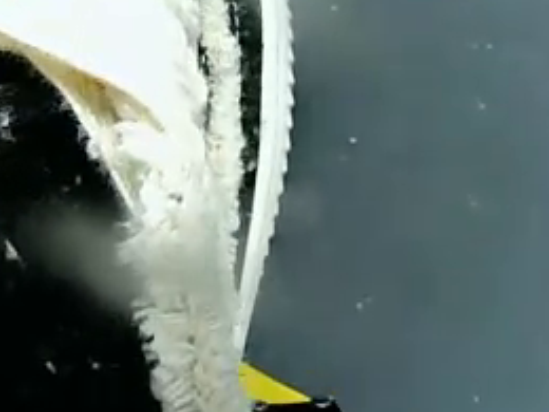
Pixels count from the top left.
- point column 412, row 30 depth: 139 mm
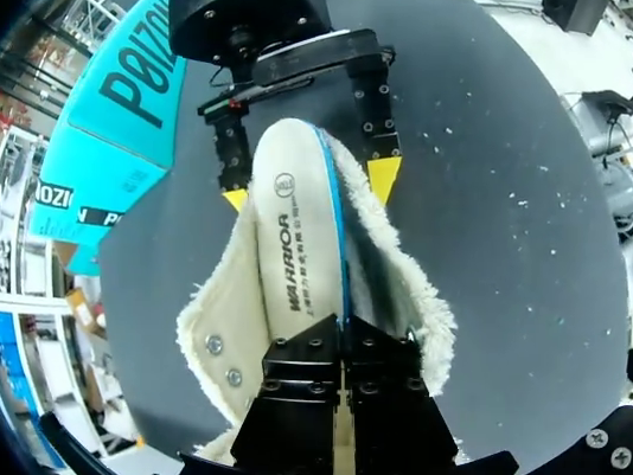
- point column 270, row 21 depth: 86 mm
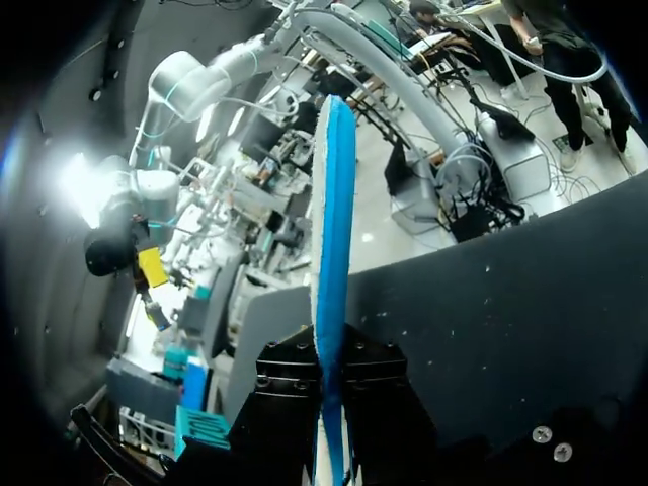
- the insole seen at column 332, row 232 depth: 72 mm
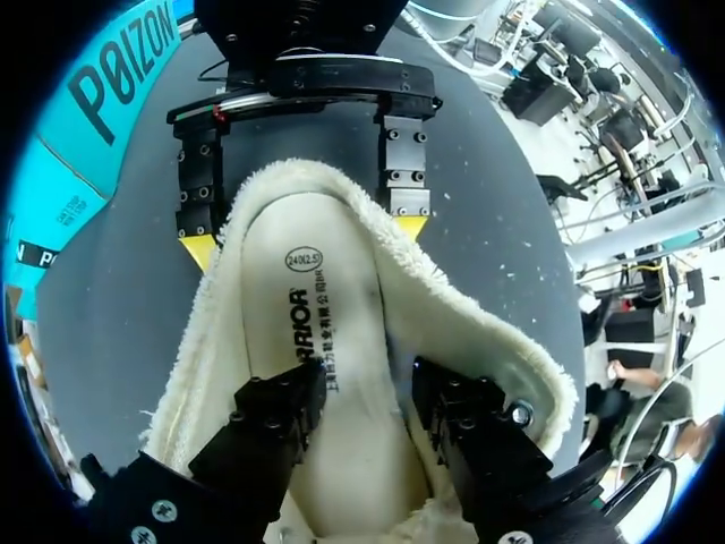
- the cream insole seen at column 330, row 341 depth: 109 mm
